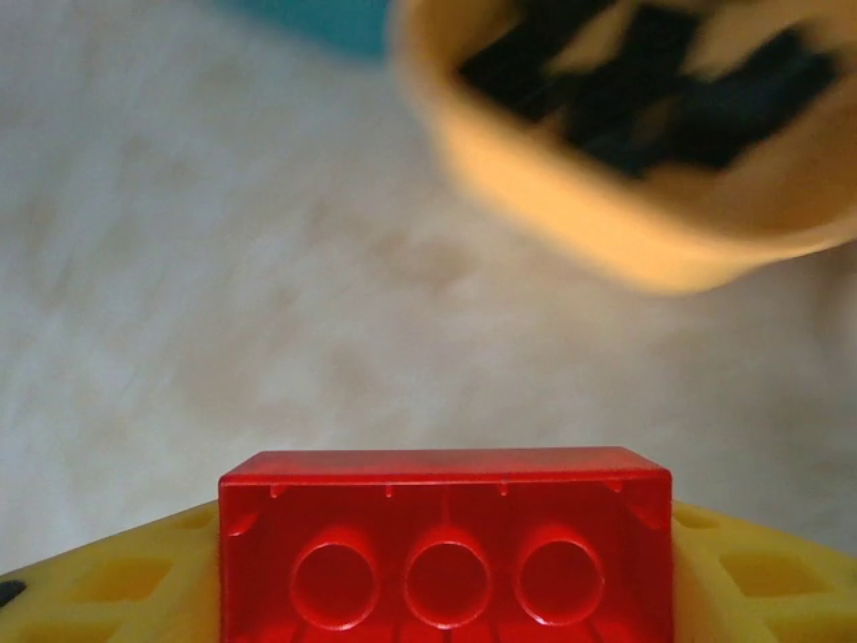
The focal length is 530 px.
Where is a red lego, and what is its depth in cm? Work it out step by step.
Location: (533, 545)
Opposite edges: (221, 545), (670, 545)
Size in the image = 670 - 221 = 449 px
True size ≈ 5.6 cm
Distance from the camera = focal length * true size / size in the image = 530 * 5.6 / 449 = 6.6 cm
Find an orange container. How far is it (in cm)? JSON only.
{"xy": [686, 228], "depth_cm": 14.4}
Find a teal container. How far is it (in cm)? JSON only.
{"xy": [350, 26], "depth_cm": 21.8}
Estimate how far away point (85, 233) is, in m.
0.23
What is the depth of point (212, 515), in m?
0.07
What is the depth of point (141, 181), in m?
0.24
